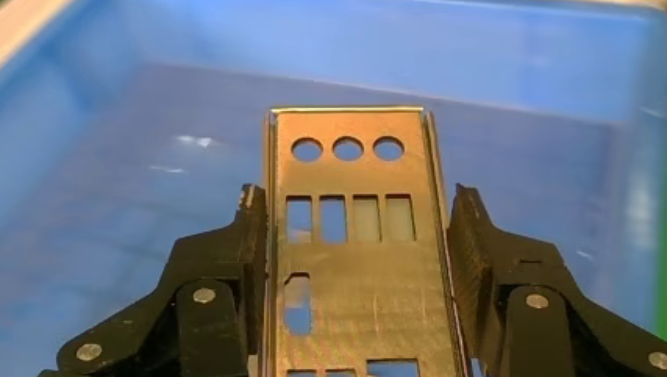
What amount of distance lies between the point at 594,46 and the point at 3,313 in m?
0.336

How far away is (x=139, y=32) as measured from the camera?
0.457 meters

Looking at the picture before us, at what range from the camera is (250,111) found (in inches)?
16.67

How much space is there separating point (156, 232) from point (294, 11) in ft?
0.506

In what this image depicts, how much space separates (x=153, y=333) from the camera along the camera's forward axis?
11.3 cm

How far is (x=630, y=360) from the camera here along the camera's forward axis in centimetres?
10.5

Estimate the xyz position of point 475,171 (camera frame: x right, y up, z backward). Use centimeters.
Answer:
(7.8, 0.9, -37.4)

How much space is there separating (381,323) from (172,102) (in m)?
0.327

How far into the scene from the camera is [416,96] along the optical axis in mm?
428

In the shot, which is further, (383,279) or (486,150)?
(486,150)

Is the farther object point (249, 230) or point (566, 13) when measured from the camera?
point (566, 13)

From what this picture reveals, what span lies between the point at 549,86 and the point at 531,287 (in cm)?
29.2

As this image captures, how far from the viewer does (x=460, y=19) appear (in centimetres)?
37.8

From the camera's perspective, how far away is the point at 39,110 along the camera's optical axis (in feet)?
1.301

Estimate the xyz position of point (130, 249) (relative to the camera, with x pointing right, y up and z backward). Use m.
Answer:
(-0.107, -0.032, -0.356)

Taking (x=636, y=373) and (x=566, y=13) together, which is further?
(x=566, y=13)

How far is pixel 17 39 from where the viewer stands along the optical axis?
0.510 metres

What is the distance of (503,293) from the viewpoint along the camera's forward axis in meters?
0.123

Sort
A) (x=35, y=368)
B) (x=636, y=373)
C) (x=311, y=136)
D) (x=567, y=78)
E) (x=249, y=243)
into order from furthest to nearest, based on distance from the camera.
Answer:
(x=567, y=78)
(x=35, y=368)
(x=311, y=136)
(x=249, y=243)
(x=636, y=373)

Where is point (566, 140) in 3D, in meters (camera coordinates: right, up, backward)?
(0.129, 0.027, -0.379)

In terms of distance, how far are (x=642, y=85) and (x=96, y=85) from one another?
31.9cm

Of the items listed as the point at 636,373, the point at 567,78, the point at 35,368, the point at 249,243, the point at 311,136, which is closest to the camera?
the point at 636,373

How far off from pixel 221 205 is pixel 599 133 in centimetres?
21.2
